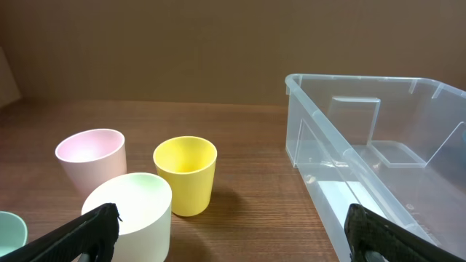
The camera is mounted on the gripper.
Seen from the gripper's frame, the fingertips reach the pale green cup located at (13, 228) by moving 226 millimeters to the left, 124 millimeters down and 101 millimeters forward.
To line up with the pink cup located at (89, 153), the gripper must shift left.
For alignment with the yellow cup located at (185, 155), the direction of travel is left.
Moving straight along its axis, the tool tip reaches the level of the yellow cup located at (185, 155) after 209 millimeters.
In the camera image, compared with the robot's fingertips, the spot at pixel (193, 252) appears lower.
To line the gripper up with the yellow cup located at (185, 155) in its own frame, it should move 66 millimeters to the left and 102 millimeters down.
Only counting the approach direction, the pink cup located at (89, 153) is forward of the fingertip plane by 199 millimeters.
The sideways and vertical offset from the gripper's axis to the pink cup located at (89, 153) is 193 millimeters to the left and 93 millimeters down.
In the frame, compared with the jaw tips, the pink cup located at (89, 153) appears higher.
